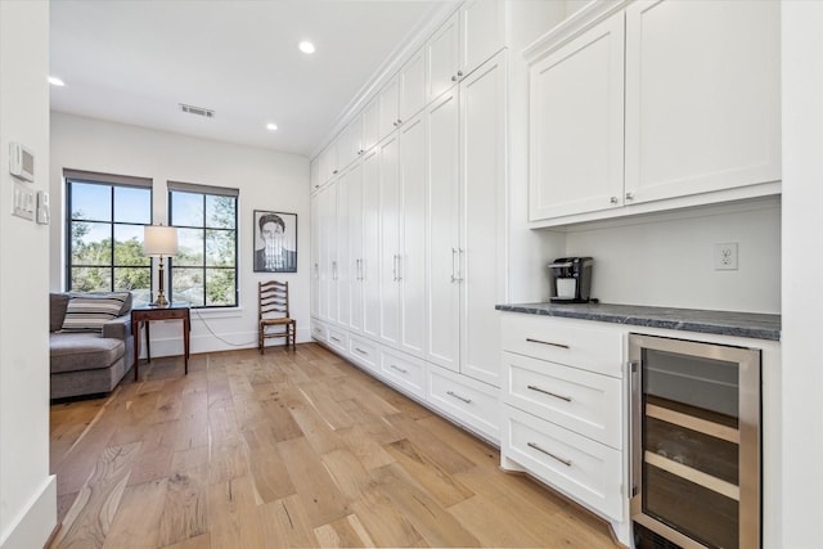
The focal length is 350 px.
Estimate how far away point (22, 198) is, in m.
1.189
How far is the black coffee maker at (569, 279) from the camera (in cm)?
187.8
